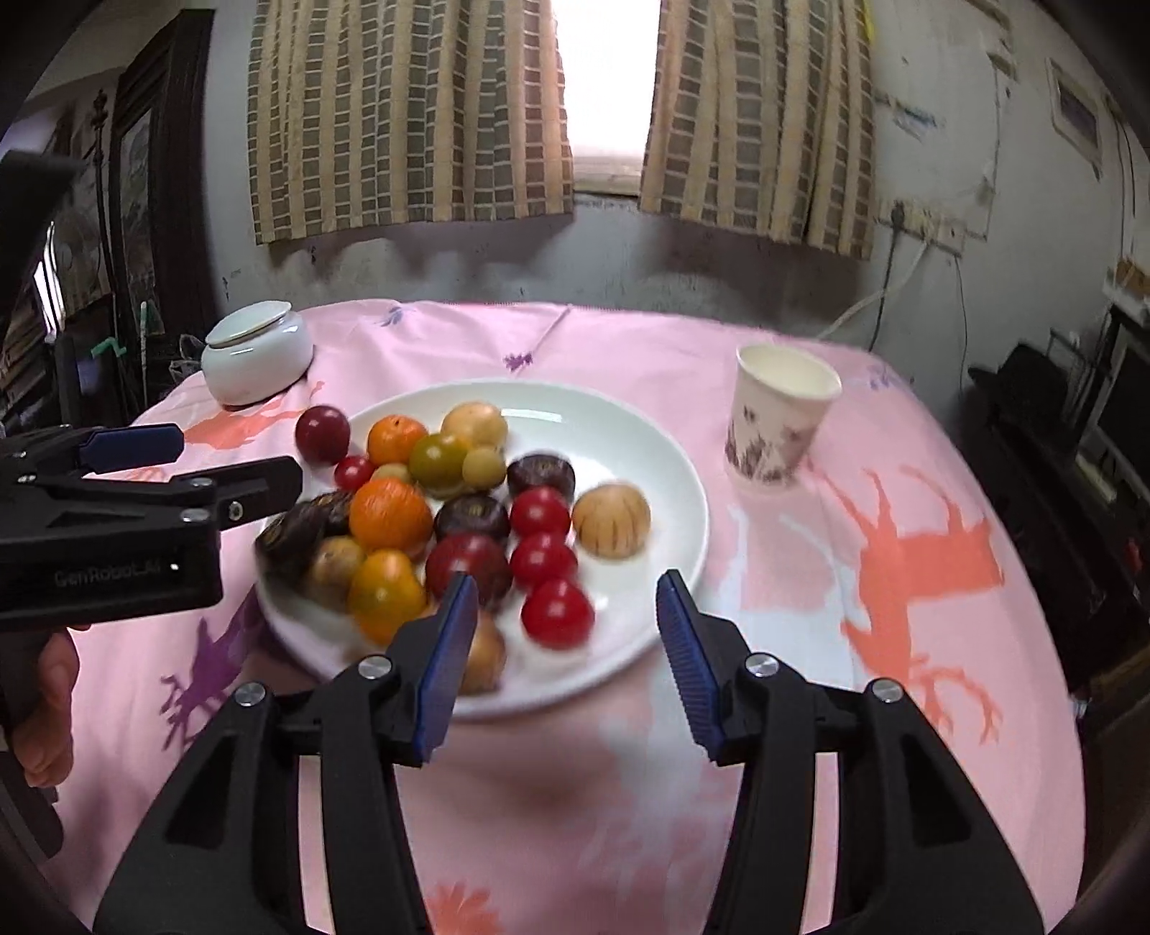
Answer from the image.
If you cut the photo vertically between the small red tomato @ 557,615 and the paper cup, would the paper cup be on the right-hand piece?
yes
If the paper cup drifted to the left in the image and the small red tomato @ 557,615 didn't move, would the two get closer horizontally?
yes
